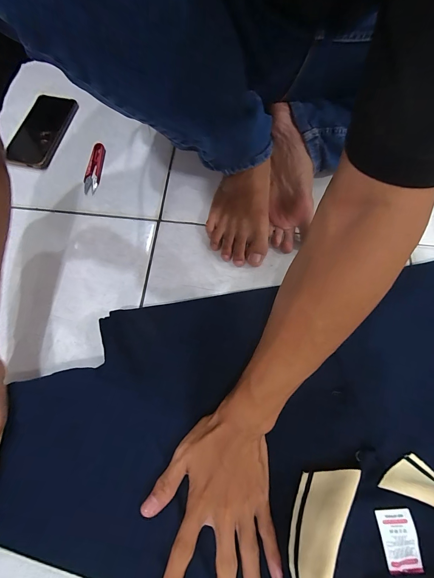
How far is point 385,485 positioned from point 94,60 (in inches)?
16.78

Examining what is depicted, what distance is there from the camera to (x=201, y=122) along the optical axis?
0.276 m

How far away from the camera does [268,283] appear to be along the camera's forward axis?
1.377 ft

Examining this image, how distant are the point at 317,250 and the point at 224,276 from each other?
205mm

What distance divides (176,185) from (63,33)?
1.036ft

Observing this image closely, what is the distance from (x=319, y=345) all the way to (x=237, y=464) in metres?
0.157

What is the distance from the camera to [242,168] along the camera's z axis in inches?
16.48

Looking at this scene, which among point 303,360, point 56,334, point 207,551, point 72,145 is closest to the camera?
point 303,360

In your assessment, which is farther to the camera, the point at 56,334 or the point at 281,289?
the point at 56,334

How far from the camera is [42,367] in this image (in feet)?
1.240

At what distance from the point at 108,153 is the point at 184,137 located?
27.6 cm

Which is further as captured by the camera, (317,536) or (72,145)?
(72,145)

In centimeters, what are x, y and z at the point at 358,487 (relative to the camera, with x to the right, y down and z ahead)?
(13.7, 19.3, 27.6)

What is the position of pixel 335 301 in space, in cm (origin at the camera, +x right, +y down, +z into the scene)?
(9.5, 1.0, 22.6)

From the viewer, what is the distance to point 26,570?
0.306m

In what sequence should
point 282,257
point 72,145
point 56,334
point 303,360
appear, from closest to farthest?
point 303,360 < point 56,334 < point 282,257 < point 72,145

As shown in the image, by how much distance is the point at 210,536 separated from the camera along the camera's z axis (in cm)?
28.7

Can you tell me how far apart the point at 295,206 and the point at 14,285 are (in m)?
0.435

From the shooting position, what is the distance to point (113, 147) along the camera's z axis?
20.17 inches

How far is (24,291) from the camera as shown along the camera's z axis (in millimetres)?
419

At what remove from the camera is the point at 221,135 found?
0.309 meters

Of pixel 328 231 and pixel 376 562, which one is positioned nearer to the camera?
pixel 328 231

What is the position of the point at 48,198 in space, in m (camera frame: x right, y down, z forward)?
(-0.283, -0.152, 0.476)
